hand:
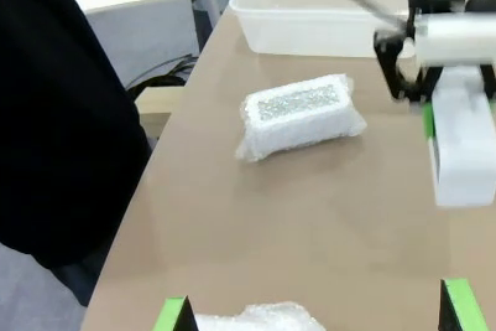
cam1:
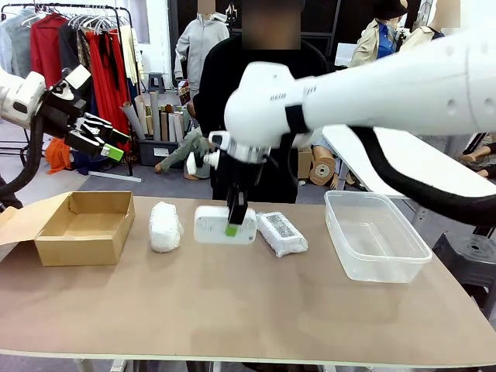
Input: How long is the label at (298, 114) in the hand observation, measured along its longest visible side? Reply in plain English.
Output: Somewhere around 5.9 inches.
